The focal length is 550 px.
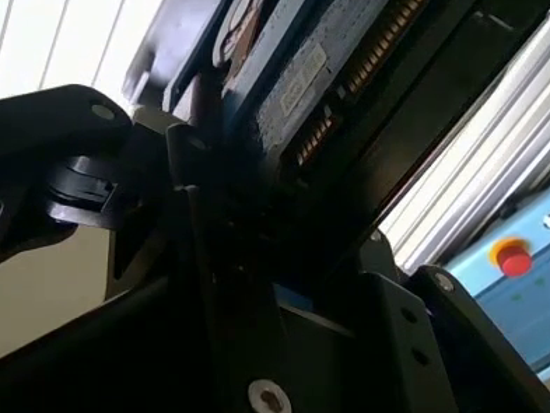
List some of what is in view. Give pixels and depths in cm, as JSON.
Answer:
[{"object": "disk", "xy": [347, 35], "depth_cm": 10.2}]

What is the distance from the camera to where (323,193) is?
0.337ft

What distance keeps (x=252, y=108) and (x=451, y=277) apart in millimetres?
57

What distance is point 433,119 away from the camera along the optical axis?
94 mm

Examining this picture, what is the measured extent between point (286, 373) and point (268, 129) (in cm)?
5.8

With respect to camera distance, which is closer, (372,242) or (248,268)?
(248,268)

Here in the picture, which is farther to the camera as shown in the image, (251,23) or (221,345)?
(251,23)

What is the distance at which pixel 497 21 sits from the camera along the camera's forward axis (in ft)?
0.28

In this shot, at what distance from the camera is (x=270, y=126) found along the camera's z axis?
11.6 cm

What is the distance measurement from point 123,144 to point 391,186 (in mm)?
51

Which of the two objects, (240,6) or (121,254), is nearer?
(121,254)

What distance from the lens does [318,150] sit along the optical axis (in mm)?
104

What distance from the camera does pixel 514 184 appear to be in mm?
542

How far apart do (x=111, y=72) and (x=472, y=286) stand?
394 mm

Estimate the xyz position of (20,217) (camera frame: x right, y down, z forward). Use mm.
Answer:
(-43, 2, 91)

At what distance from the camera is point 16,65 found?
0.43m

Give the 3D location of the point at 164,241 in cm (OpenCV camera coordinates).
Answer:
(-1.9, 0.6, 9.4)

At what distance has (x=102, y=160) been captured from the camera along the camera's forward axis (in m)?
0.10
